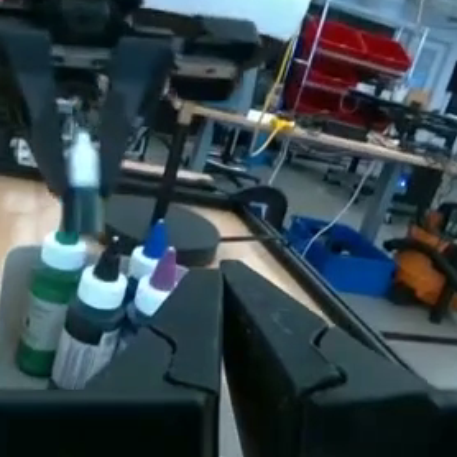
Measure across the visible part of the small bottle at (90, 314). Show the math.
True size ≈ 3.1 cm
Edge pixels: (69, 309), (120, 322)
Size in pixels = √((120 - 69)² + (322 - 309)²) = 53 px
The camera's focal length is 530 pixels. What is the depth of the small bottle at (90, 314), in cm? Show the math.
Distance from the camera = focal length · true size / size in pixels = 530 · 3.1 / 53 = 31.0 cm
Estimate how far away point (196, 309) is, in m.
0.081
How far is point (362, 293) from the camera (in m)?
2.630
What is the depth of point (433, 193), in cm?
350.8
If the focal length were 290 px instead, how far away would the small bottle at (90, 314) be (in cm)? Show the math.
Distance from the camera = focal length · true size / size in pixels = 290 · 3.1 / 53 = 17.0 cm
